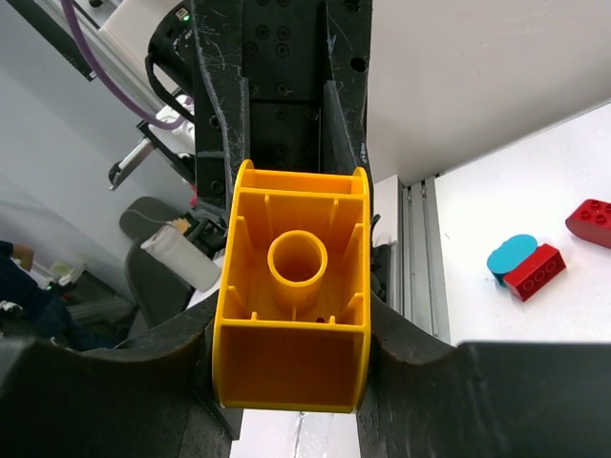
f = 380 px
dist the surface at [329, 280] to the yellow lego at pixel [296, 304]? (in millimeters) 15 mm or so.
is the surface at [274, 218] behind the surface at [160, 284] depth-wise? Nope
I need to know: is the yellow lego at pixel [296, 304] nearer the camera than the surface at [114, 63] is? Yep
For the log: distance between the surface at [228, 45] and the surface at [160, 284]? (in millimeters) Around 1870 mm.
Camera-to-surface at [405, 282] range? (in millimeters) It's about 569 mm away.
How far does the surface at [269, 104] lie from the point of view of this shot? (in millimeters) Looks like 184 mm.
